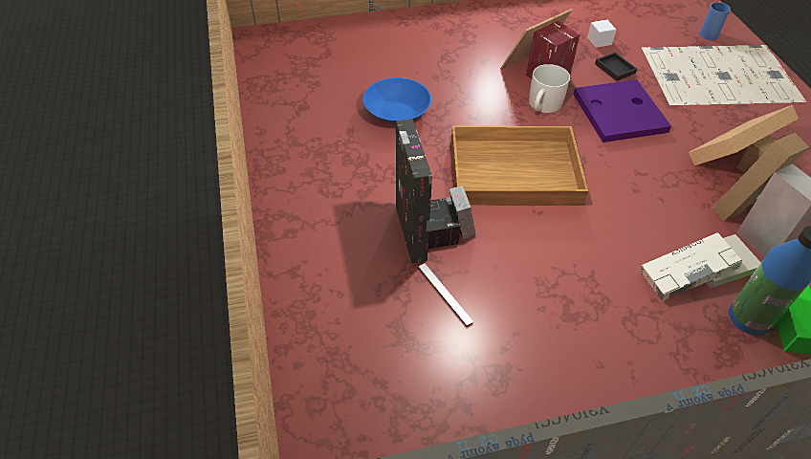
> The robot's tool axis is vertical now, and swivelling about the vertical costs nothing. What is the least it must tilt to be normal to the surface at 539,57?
90 degrees
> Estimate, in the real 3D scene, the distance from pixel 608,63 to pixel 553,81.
18 cm
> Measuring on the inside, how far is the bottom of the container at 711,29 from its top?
7 cm
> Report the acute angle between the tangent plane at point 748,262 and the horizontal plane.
0 degrees
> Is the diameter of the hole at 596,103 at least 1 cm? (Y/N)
Y
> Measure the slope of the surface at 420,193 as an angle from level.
90 degrees
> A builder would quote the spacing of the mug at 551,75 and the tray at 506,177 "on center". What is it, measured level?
23 cm
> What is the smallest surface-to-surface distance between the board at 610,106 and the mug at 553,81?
3 cm
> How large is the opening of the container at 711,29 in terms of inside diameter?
4 cm
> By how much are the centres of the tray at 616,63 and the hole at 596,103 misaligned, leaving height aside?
16 cm
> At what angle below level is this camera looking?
50 degrees
